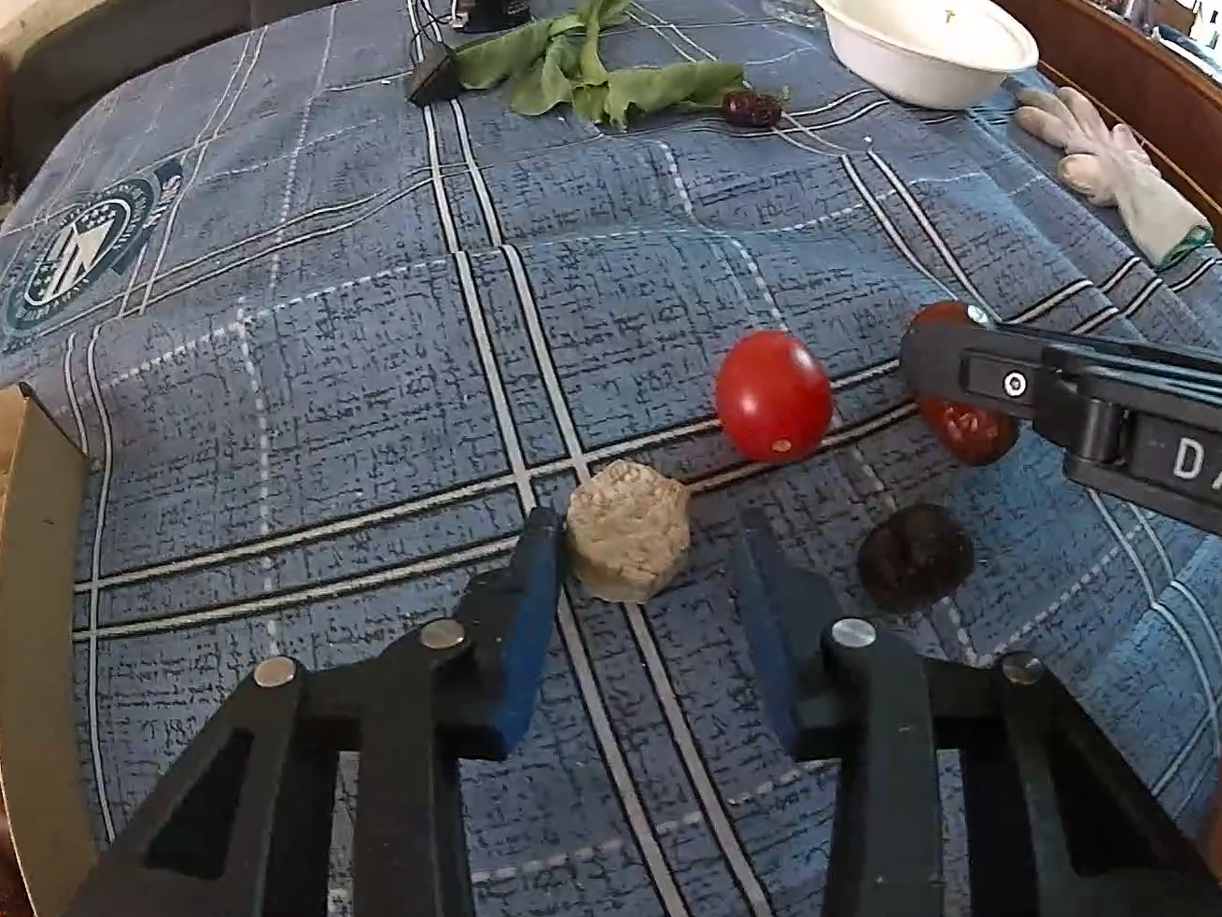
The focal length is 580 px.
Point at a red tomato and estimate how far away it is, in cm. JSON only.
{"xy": [772, 396], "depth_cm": 12.5}
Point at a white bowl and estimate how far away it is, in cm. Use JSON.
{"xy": [912, 34], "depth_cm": 31.4}
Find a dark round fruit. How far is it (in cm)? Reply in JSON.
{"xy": [918, 556], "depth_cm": 10.8}
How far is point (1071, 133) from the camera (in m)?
0.259
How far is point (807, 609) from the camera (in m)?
0.085
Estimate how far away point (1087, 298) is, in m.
0.180
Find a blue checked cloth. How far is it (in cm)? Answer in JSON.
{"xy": [331, 329], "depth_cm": 14.5}
